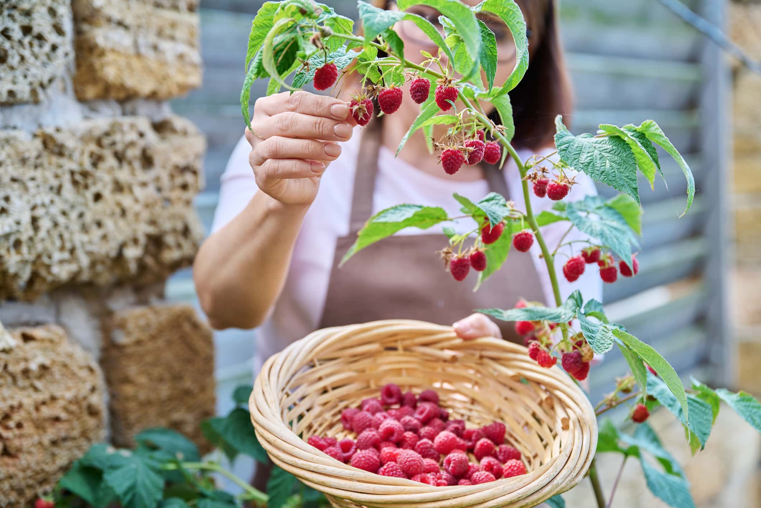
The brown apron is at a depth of 98 centimetres.
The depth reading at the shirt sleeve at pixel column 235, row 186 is 94 centimetres.
